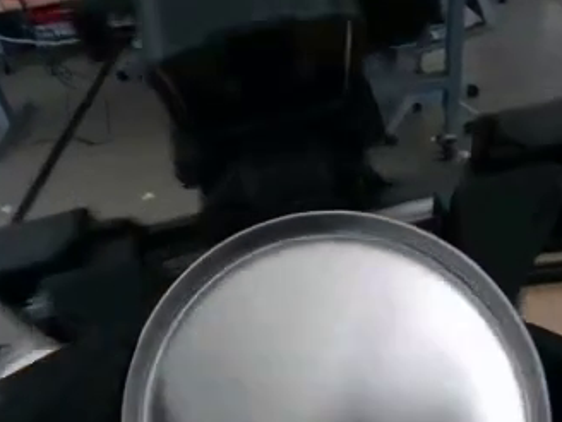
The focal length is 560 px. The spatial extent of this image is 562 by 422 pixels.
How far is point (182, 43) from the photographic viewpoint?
0.380 ft

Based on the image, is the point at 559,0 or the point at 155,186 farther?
the point at 559,0

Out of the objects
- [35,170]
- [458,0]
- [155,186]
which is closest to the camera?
[458,0]

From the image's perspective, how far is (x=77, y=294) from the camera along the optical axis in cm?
13.8

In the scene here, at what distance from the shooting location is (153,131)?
3.23 meters

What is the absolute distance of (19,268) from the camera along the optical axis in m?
0.14

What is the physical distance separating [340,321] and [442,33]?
8.382 ft

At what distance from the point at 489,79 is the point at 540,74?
0.906ft

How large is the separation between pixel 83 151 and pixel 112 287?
3.20 m

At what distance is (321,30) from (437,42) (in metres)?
2.52

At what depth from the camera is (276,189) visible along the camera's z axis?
15.0cm

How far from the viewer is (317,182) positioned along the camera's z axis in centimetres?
15.0

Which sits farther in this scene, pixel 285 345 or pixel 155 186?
pixel 155 186

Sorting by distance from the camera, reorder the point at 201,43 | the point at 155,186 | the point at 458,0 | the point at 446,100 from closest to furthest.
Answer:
the point at 201,43 < the point at 458,0 < the point at 446,100 < the point at 155,186

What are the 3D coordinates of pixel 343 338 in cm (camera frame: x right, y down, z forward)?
(1.1, 2.3, 9.7)

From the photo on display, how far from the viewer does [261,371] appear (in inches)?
3.70

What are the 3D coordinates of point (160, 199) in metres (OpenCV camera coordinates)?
(-0.573, -0.048, 2.640)

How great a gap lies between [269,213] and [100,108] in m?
3.65

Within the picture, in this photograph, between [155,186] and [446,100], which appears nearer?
[446,100]

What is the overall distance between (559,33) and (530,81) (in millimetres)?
729

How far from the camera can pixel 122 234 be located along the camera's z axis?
151 mm

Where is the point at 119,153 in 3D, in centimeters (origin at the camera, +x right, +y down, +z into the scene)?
(-88.4, -30.8, 305.6)

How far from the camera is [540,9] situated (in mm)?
3868
